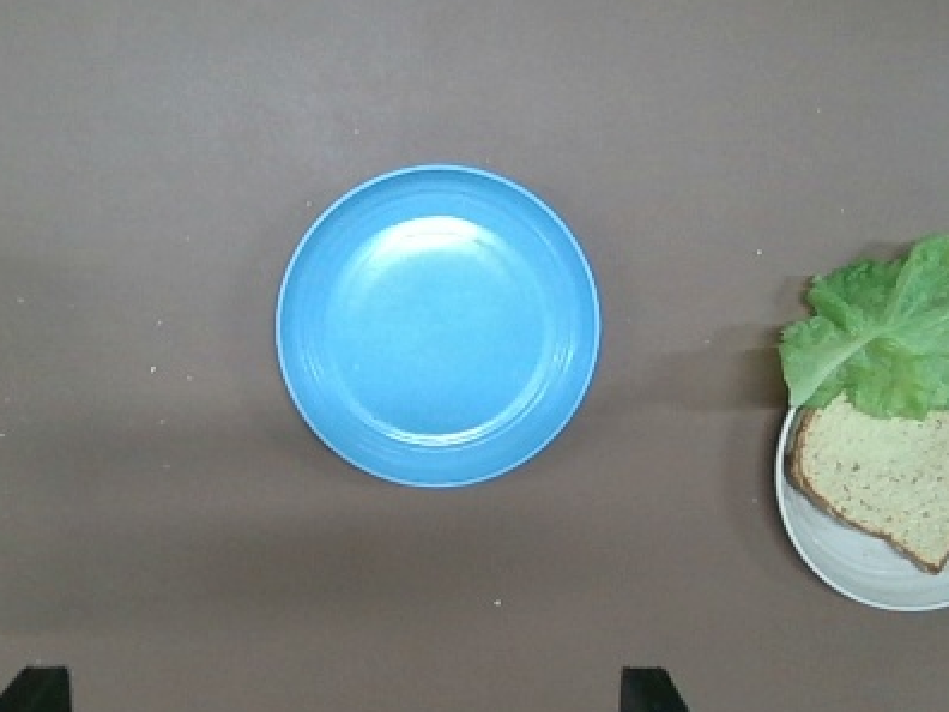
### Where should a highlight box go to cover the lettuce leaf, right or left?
Right.

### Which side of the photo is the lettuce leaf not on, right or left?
Left.

